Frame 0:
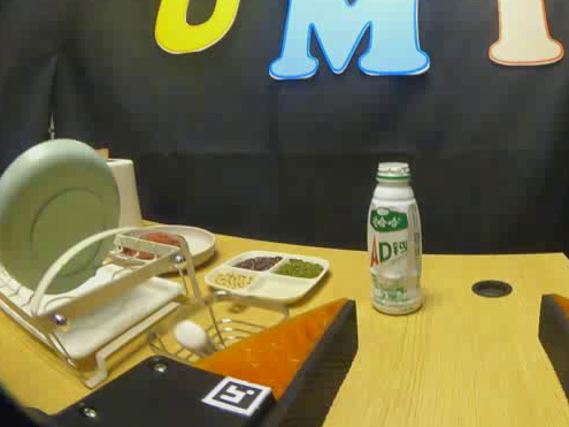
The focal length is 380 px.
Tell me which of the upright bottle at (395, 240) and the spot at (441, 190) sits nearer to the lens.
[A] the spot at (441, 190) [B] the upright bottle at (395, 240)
[B] the upright bottle at (395, 240)
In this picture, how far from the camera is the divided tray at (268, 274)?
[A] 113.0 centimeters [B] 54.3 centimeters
[B] 54.3 centimeters
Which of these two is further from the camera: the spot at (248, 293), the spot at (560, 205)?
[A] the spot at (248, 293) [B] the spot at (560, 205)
[B] the spot at (560, 205)
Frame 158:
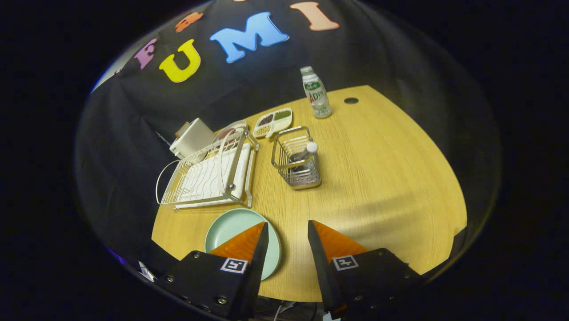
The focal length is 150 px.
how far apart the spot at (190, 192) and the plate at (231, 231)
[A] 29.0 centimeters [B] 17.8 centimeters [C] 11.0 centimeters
[A] 29.0 centimeters
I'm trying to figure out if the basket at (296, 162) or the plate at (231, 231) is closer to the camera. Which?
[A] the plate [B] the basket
[B] the basket
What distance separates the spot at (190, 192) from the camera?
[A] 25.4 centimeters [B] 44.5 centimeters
[B] 44.5 centimeters
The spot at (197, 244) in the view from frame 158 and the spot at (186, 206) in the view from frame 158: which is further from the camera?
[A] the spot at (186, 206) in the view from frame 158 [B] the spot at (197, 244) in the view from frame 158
[A] the spot at (186, 206) in the view from frame 158
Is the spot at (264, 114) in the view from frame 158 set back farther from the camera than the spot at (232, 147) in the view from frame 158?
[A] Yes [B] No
[A] Yes
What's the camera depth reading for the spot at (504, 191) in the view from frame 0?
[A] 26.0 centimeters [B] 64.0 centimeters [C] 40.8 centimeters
[B] 64.0 centimeters
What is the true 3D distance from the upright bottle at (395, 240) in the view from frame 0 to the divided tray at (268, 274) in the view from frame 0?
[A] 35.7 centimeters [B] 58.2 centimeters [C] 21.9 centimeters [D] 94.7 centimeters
[C] 21.9 centimeters
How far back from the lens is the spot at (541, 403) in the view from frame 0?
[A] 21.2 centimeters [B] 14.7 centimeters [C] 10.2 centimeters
[A] 21.2 centimeters
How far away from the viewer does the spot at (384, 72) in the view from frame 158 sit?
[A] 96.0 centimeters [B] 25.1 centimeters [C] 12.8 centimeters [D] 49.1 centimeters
[D] 49.1 centimeters
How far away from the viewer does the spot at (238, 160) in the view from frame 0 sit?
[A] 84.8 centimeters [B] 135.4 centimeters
[A] 84.8 centimeters
